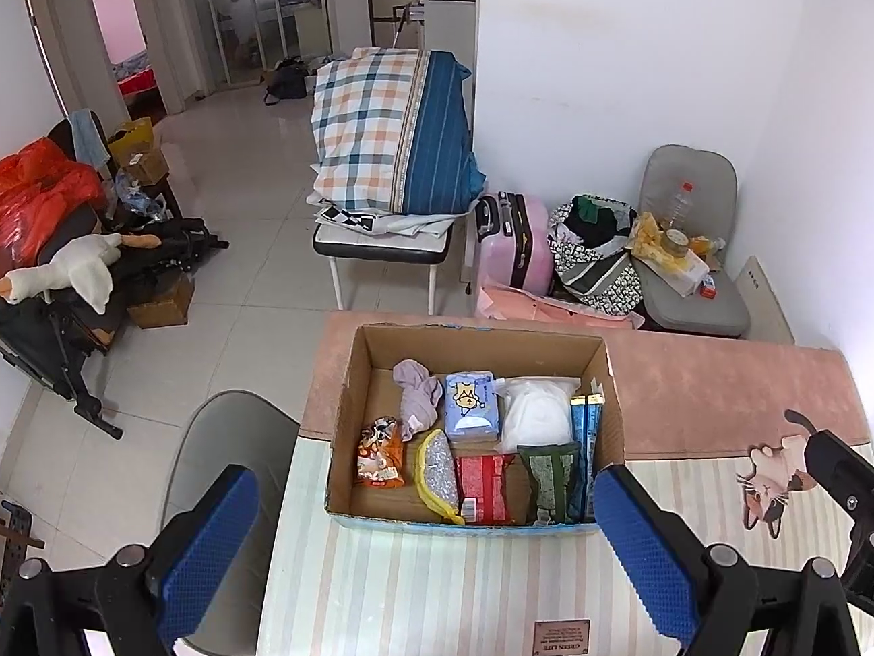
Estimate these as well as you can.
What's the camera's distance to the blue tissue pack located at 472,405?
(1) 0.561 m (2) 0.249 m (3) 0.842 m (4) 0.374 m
(1)

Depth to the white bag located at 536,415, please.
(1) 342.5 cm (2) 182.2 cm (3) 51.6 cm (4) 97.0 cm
(3)

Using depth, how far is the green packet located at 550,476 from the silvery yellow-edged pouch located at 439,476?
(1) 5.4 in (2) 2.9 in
(1)

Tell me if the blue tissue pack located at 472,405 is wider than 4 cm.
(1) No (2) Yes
(2)

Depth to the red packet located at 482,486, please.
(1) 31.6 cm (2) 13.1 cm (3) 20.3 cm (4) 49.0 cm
(4)

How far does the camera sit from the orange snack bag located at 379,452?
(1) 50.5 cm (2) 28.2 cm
(1)

